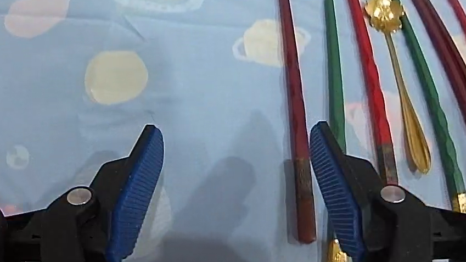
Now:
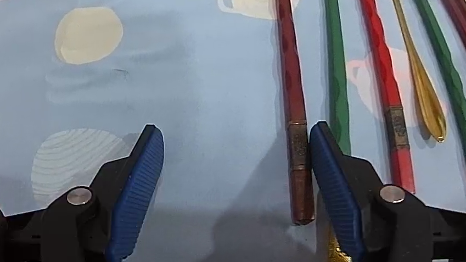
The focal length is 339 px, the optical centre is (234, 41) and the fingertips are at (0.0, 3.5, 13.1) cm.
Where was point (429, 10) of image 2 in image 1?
[420, 55]
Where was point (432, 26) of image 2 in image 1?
[422, 69]
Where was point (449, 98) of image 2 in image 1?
[434, 134]
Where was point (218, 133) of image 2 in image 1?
[232, 168]
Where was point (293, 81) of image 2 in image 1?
[299, 122]
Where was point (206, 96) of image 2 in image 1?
[223, 136]
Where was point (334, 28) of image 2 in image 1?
[335, 74]
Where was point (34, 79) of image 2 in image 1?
[66, 116]
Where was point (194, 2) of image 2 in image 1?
[211, 49]
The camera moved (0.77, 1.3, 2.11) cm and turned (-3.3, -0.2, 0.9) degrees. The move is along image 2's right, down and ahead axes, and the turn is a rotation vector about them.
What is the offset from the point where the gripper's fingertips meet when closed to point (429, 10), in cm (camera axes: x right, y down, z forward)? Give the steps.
In image 1: (420, 55)
Lens distortion: too large to triangulate
Depth by eye ≈ 16.6 cm
Right of the camera ≈ 10.9 cm
Down from the camera ≈ -1.7 cm
Offset = (right, down, depth) - fingertips = (10.9, -1.7, 16.6) - (0.0, 3.5, 13.1) = (10.9, -5.2, 3.5) cm
Between the fingers? no
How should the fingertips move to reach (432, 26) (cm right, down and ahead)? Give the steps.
In image 1: (422, 69)
Lens distortion: too large to triangulate
Depth by eye ≈ 15.9 cm
Right of the camera ≈ 10.6 cm
Down from the camera ≈ -0.8 cm
Offset = (right, down, depth) - fingertips = (10.6, -0.8, 15.9) - (0.0, 3.5, 13.1) = (10.6, -4.3, 2.8) cm
Between the fingers? no
